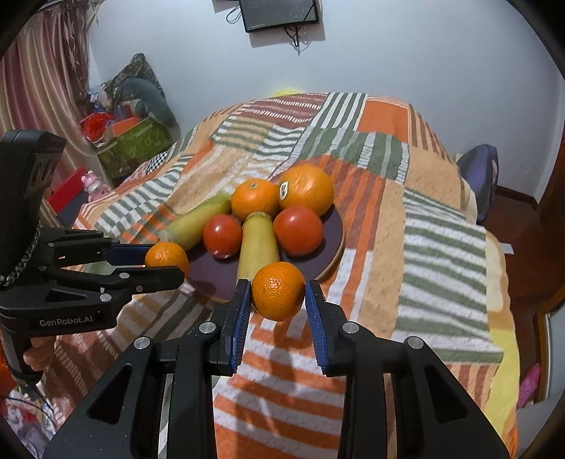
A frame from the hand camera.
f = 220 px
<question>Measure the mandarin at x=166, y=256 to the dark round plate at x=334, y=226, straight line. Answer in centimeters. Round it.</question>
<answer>17</answer>
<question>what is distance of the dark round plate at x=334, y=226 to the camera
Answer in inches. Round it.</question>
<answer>9</answer>
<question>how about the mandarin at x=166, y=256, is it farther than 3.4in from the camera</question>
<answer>yes</answer>
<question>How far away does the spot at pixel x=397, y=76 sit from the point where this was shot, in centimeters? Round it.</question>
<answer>80</answer>
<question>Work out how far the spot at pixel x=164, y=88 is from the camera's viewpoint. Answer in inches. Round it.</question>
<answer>46</answer>
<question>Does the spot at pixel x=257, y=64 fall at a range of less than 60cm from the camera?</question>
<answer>no</answer>
